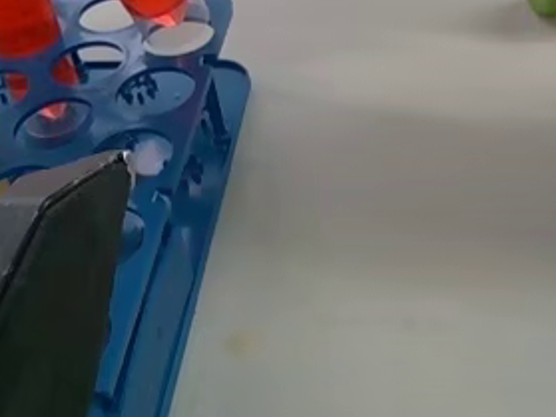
How far is the surface at <134, 348> from where the picture was taken? Answer in cm. Say it as you would aloud. -> twenty-two centimetres
Tell me how far into the scene the surface at <295, 232> sits, measured from the camera. Answer in cm. Say it as you would aloud. -> twenty-nine centimetres
The surface at <120, 64> or the surface at <297, 378>: which one is nearer the camera? -> the surface at <297, 378>
Does the surface at <228, 334> sit beyond the 50 centimetres mark from the camera? -> no
Tell me the distance from the viewpoint to the surface at <387, 400>. Answer in cm. Say it as you would aloud. -> twenty-four centimetres
Tell me how far into the scene the surface at <419, 346> sits, measured from the camera. Answer in cm. Say it as you would aloud. -> twenty-five centimetres
